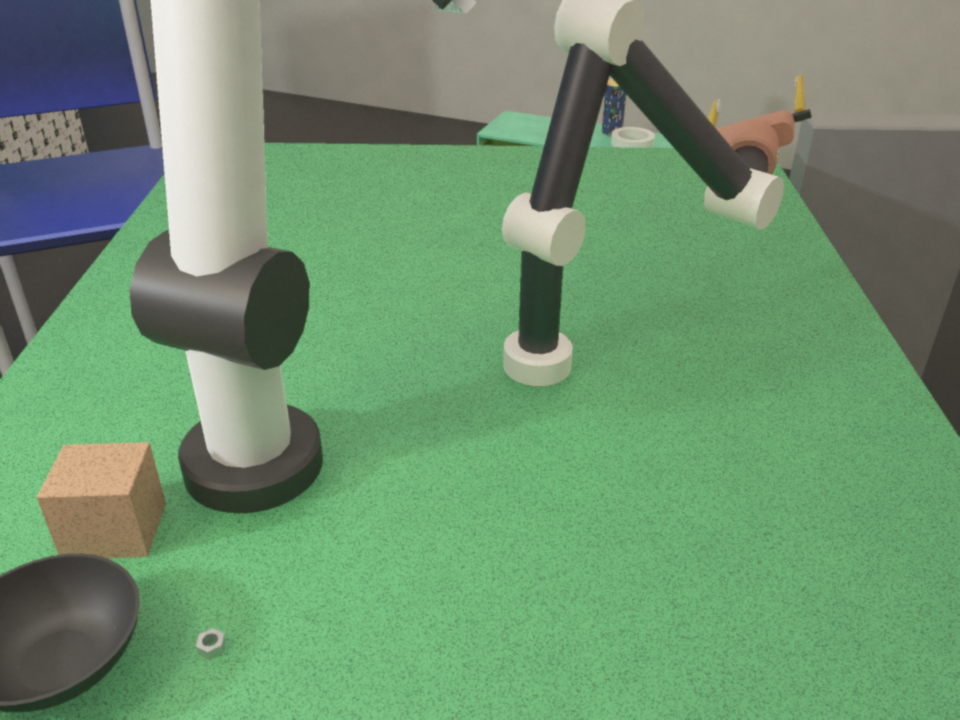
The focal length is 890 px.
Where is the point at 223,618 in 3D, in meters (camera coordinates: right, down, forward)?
(-0.206, 0.207, 0.713)

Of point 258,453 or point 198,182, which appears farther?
point 258,453

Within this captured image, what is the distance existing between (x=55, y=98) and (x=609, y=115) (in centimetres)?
127.2

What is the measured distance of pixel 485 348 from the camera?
3.397 ft

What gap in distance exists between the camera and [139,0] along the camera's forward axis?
3.866m

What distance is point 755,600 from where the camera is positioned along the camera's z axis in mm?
730

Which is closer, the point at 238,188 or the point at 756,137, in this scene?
the point at 238,188

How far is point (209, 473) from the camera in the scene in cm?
80.3

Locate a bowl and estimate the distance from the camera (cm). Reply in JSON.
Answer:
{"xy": [62, 628], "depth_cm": 69.9}

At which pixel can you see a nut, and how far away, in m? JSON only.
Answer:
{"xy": [209, 638], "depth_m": 0.691}

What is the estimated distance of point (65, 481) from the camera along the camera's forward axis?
2.416 feet

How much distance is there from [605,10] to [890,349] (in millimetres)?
528

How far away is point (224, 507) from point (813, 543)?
20.69 inches

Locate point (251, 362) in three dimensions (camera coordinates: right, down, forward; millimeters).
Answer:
(-185, 2, 719)

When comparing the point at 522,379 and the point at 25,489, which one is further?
the point at 522,379

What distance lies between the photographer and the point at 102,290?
1142 millimetres

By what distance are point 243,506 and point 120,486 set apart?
111 millimetres

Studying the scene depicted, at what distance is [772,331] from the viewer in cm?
106.8

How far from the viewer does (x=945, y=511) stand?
0.816 metres
